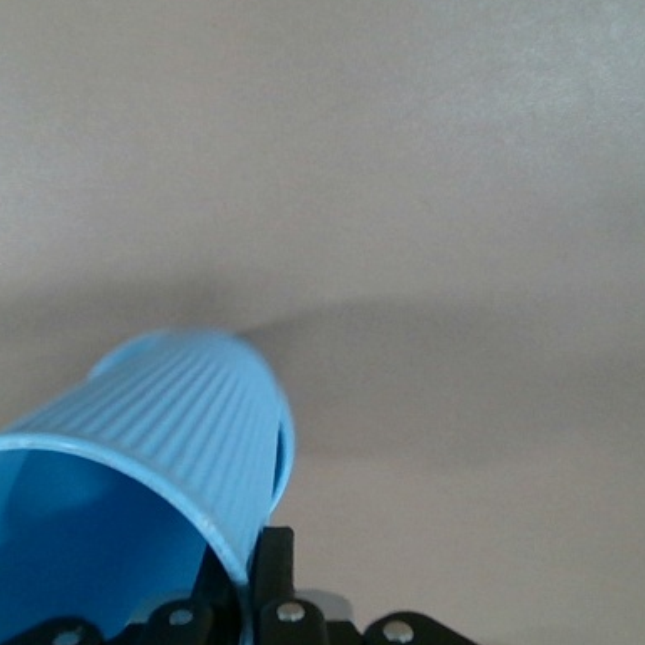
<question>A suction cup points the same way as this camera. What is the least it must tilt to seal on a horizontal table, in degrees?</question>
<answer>12</answer>
